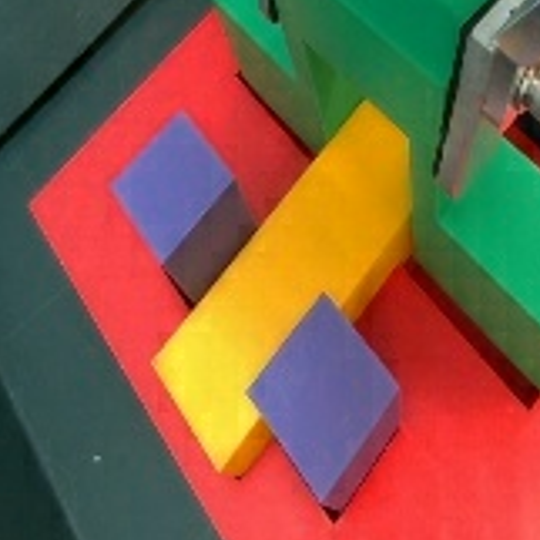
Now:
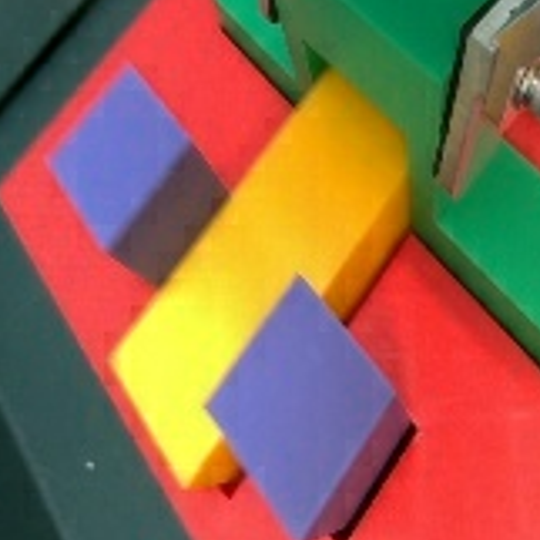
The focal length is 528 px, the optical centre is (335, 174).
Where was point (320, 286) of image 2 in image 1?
[331, 305]
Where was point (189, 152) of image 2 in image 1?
[233, 190]
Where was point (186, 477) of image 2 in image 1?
[221, 458]
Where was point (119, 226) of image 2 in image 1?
[175, 245]
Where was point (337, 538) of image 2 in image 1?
[331, 514]
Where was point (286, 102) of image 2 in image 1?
[297, 149]
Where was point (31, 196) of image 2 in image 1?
[66, 212]
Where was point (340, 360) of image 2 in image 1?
[356, 360]
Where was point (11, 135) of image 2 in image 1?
[27, 152]
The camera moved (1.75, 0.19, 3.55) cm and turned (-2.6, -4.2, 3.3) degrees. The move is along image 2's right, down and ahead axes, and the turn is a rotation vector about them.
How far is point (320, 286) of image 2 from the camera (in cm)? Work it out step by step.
Match in image 1: (331, 305)
Lens distortion: small, but non-square pixels can throw off triangulation
Depth by eye ≈ 14.3 cm
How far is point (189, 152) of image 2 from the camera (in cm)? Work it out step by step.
Match in image 1: (233, 190)
Lens distortion: small
Corrected for the turn = (233, 190) rotated by (2.6, 4.2, -3.3) degrees = (273, 171)
Parallax in x = 273 − 189 = 84 px
Pixels from centre = 273 − 335 = -62 px
Depth = (focal length × move right − pixels from centre × move ahead) ÷ parallax = (528 × 1.75 − (-62) × 3.55) ÷ 84 = (924 − (-220.1)) ÷ 84 = 1144.1 ÷ 84 = 13.6 cm
